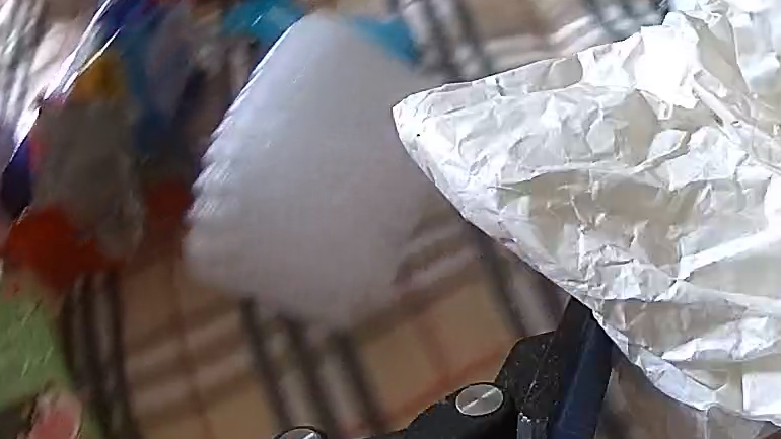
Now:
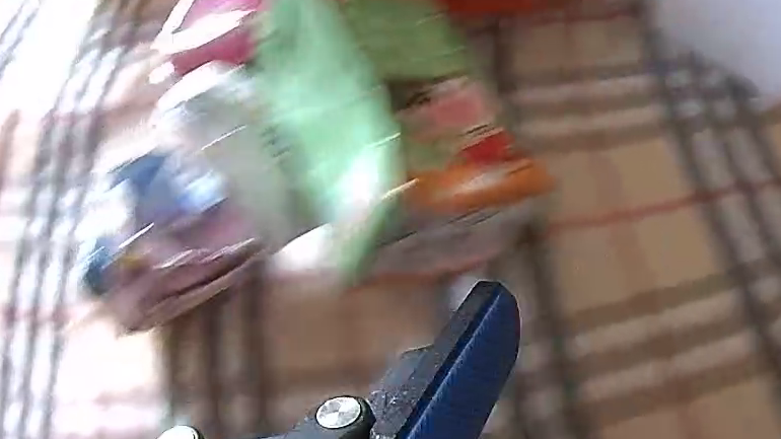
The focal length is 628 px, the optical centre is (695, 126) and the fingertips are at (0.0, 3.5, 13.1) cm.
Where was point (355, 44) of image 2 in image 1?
out of view
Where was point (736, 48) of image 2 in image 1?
[274, 273]
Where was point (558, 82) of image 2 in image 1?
[161, 340]
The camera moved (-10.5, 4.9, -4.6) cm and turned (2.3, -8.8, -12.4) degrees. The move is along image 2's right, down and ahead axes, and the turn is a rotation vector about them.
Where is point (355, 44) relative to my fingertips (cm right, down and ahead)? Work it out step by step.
Match in image 1: out of view, so can't triangulate
Depth ≈ 13.3 cm
Right of the camera ≈ -8.1 cm
Down from the camera ≈ -2.0 cm
From the fingertips = (right, down, depth) - fingertips = (-8.1, -2.0, 13.3) - (0.0, 3.5, 13.1) = (-8.1, -5.5, 0.2) cm
Would closing now pinch that exact spot? no
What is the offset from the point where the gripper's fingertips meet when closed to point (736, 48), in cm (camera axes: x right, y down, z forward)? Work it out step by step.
Match in image 1: (274, 273)
Lens distortion: too large to triangulate
Depth ≈ 18.8 cm
Right of the camera = (x - centre x) * depth / focal length = (736 - 695) * 18.8 / 628 = 1.2 cm
Down from the camera = (y - centre y) * depth / focal length = (48 - 126) * 18.8 / 628 = -2.3 cm
From the fingertips = (right, down, depth) - fingertips = (1.2, -2.3, 18.8) - (0.0, 3.5, 13.1) = (1.2, -5.8, 5.7) cm
Would closing now pinch that exact spot? no
